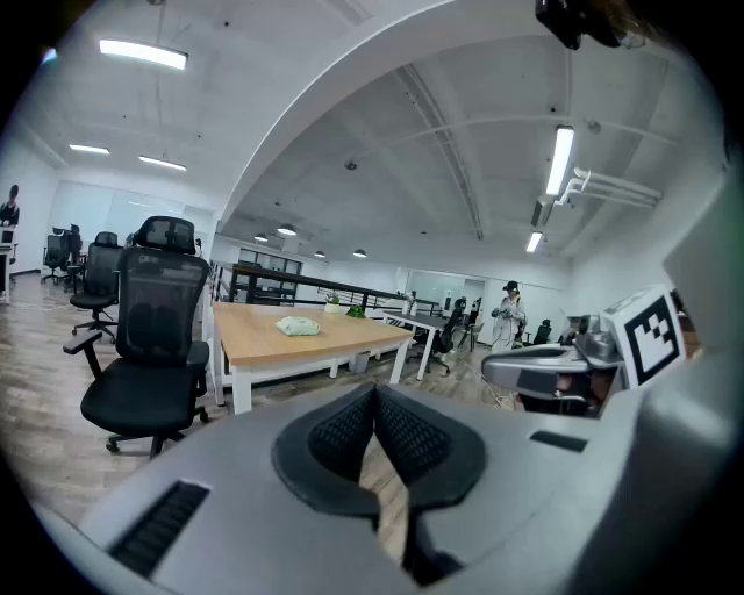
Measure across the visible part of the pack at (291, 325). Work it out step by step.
True span ≈ 19.2 cm
Edge pixels: (276, 325), (319, 325)
Span in pixels = 319 - 276 = 43 px
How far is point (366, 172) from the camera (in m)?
3.362
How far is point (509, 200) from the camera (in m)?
2.961
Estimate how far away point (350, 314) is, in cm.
153.7
